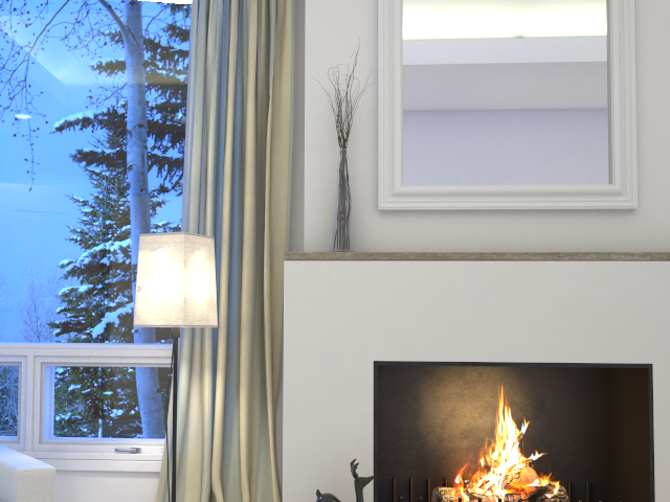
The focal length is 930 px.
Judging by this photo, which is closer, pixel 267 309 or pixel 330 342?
pixel 330 342

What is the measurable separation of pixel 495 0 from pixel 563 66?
0.32 metres

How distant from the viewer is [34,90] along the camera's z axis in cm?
367

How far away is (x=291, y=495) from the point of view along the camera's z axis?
2.97 metres

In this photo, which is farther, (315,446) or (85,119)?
(85,119)

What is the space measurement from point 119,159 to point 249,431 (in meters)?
1.19

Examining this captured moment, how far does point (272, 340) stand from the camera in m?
3.42

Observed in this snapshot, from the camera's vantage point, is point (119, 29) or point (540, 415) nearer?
point (540, 415)

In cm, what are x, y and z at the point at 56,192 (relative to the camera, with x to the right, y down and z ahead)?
(-111, -23, 363)

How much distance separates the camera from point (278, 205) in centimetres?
348

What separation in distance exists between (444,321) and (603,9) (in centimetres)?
117

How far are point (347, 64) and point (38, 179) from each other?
1.35m

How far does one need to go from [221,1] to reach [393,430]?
1742mm

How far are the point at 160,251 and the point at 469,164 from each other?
1.08 metres

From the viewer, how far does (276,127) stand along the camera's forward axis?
350 centimetres

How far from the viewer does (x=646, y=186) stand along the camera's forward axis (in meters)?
3.14

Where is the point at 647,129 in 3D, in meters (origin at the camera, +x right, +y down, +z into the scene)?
(1.03, -0.40, 3.16)

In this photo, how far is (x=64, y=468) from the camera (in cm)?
345

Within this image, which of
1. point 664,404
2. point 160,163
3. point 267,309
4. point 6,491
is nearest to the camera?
point 6,491

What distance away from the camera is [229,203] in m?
3.44

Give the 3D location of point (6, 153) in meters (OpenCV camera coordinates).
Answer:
(-1.32, -0.39, 3.65)

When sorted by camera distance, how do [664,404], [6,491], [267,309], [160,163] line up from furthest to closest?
[160,163] > [267,309] > [664,404] > [6,491]

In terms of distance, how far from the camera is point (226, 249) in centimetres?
342
